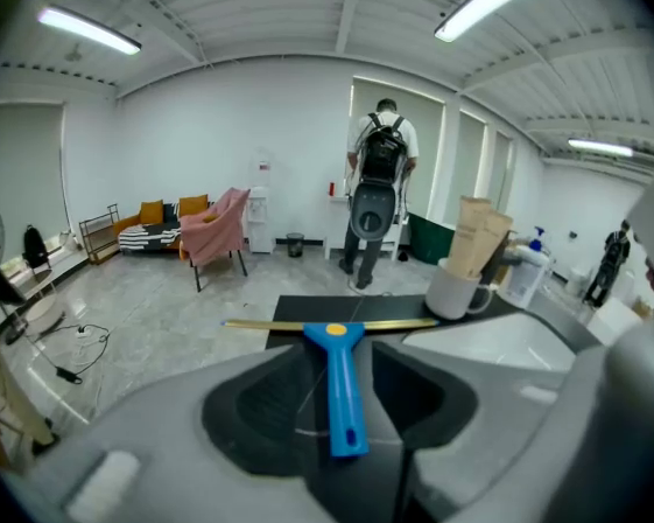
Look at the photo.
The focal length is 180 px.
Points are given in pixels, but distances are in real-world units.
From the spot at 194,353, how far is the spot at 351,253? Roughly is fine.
5 ft.
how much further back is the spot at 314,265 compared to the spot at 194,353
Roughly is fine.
4 ft.
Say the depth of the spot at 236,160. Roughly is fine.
7 ft.
